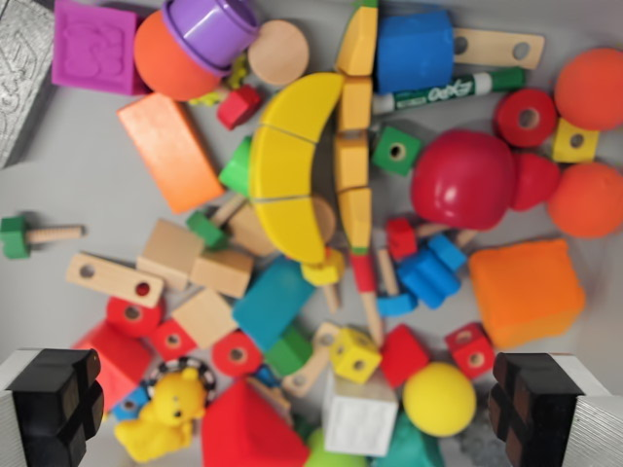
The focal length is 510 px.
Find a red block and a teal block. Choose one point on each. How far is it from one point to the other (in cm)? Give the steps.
Red block: at (405, 355), depth ≈ 43.0 cm
Teal block: at (279, 292), depth ≈ 41.5 cm
Gap in the image plane ≈ 12.1 cm
Depth gap = 43.0 − 41.5 = 1.5 cm
Distance = √(gap in the image plane² + depth gap²) = √(12.1² + 1.5²) = 12.2 cm
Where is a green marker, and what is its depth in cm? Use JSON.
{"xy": [511, 78], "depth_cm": 37.7}
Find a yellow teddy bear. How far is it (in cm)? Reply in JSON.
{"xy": [161, 432], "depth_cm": 44.0}
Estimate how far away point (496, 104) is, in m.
0.40
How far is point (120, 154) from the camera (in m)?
0.41
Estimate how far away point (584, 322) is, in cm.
44.4
